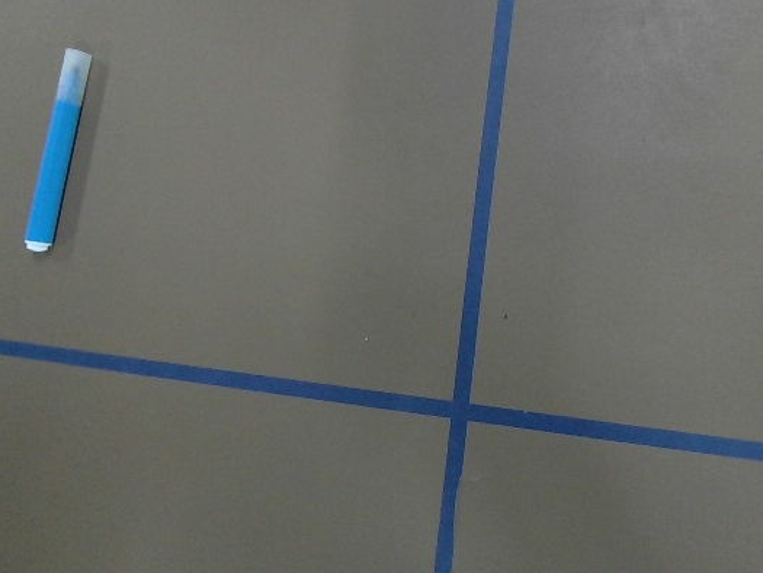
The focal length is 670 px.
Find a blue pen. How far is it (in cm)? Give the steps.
Position in the image: (74, 74)
Opposite edges: (37, 250), (80, 51)
Span in the image = sqrt((80 - 37)^2 + (250 - 51)^2) = 204 px
True span: about 13.1 cm
Distance from the camera = focal length * true span / span in the image = 670 * 13.1 / 204 = 43.0 cm
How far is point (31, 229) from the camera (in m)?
0.423
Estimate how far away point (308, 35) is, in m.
0.424
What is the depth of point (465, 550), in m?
0.379
